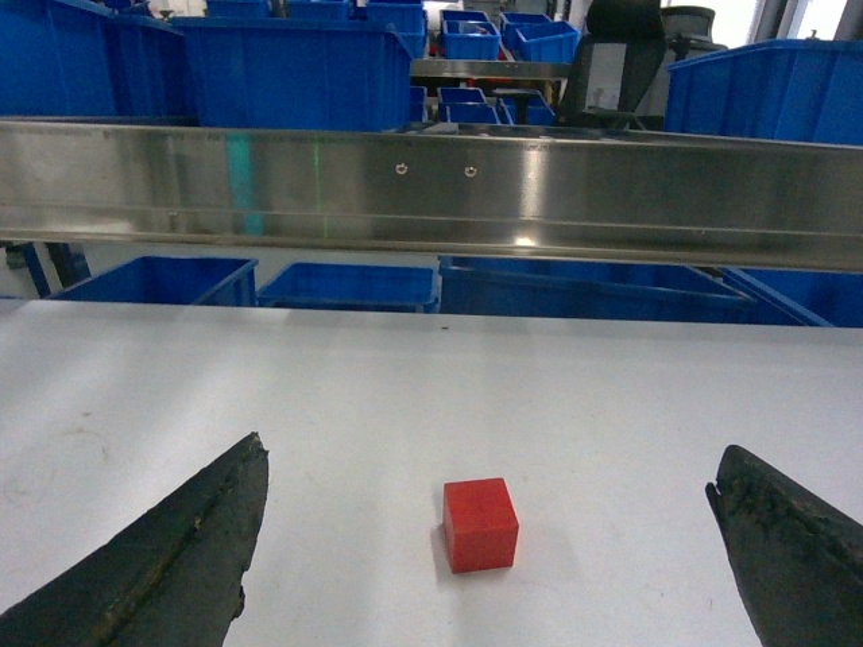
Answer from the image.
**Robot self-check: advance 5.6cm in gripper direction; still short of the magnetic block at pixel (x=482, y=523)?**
yes

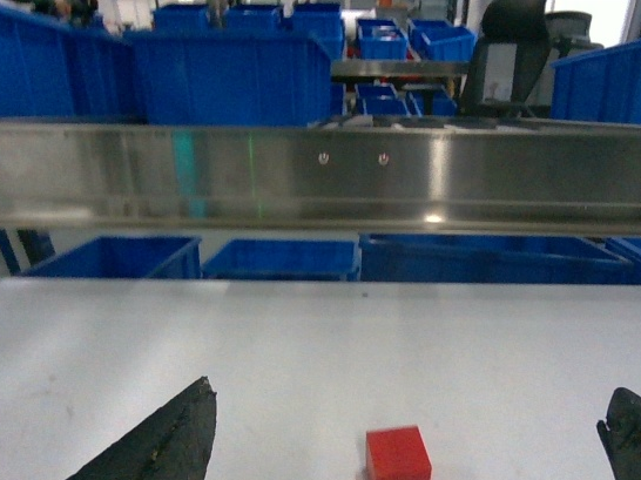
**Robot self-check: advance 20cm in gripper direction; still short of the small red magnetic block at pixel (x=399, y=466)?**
no

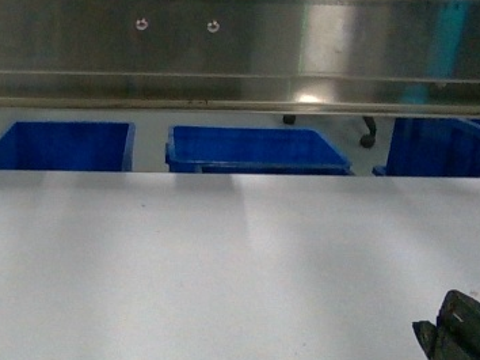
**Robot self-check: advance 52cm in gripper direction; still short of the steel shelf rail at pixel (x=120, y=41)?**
no

